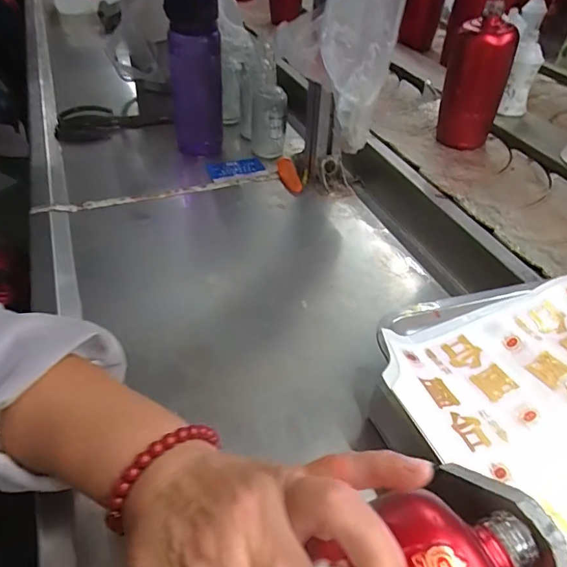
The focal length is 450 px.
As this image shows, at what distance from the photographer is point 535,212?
58.4cm

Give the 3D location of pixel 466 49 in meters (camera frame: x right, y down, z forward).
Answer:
(0.252, -0.322, 0.621)

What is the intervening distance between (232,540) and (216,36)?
0.612 meters

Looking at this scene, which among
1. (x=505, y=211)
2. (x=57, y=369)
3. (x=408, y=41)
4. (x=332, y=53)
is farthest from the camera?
(x=408, y=41)

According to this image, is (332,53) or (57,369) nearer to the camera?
(57,369)

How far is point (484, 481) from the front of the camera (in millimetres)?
239

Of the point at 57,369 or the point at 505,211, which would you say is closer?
the point at 57,369

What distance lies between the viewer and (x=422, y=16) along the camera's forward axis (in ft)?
3.270

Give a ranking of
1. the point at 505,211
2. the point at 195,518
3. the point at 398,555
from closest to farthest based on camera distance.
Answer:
the point at 398,555
the point at 195,518
the point at 505,211

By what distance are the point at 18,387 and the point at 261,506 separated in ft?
0.524

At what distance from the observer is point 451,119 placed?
66.4 cm

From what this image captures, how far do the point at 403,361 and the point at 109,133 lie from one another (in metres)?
0.630

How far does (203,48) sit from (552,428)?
60.5cm

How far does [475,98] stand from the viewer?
24.98 inches

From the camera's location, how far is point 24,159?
75.99 inches

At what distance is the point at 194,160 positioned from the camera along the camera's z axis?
71.5 centimetres

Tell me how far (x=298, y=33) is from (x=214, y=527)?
0.474 m

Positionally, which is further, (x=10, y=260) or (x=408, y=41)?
(x=408, y=41)

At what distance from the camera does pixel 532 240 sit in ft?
1.794

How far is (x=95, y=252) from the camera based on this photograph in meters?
0.628

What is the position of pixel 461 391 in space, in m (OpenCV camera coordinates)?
(0.138, 0.084, 0.350)

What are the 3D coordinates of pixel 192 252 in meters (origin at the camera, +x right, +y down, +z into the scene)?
(-0.132, -0.045, 0.659)

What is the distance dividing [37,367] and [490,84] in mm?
654
